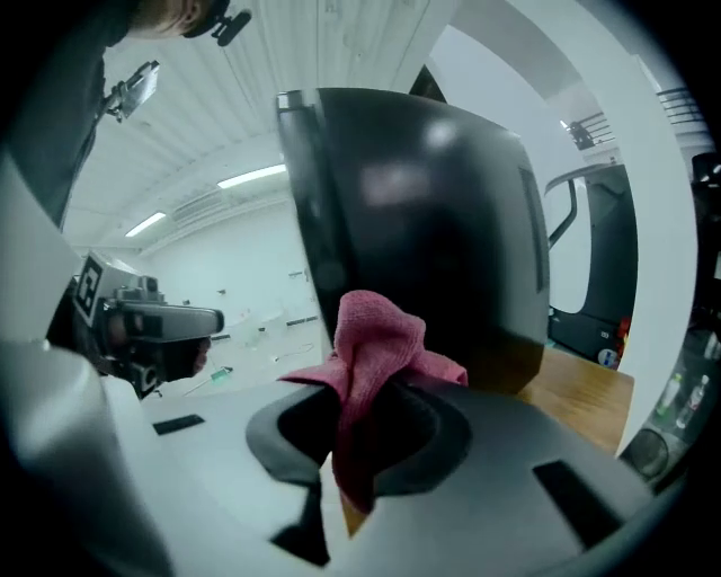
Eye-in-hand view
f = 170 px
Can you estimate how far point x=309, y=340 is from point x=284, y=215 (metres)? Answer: About 2.622 metres
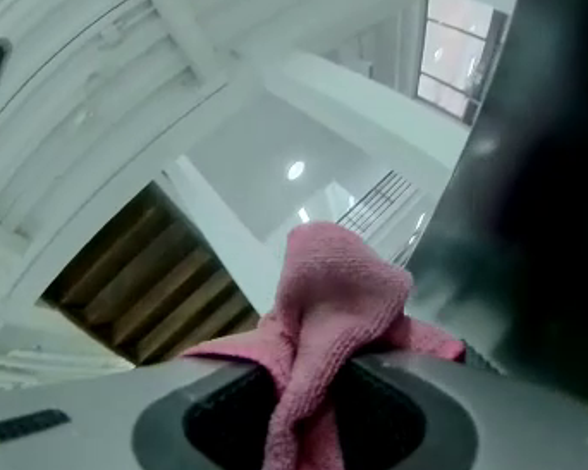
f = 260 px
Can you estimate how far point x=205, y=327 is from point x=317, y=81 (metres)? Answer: About 2.191 metres
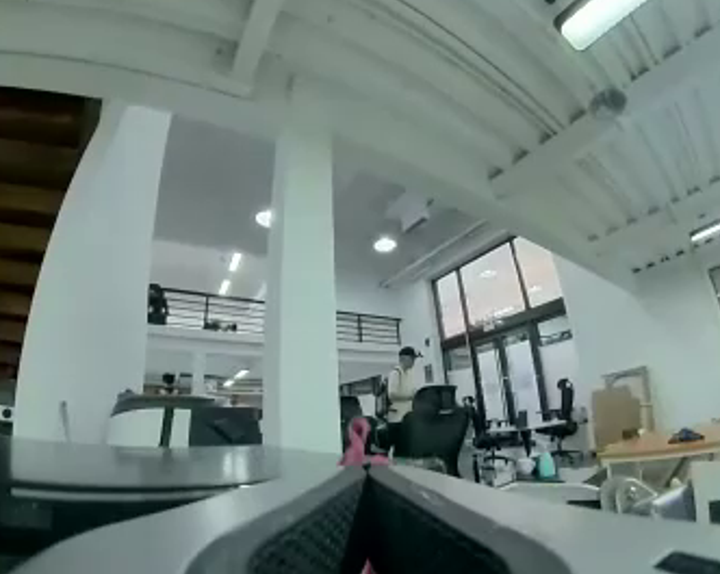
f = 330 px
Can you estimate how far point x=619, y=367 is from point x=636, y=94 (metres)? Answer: About 4.426 metres
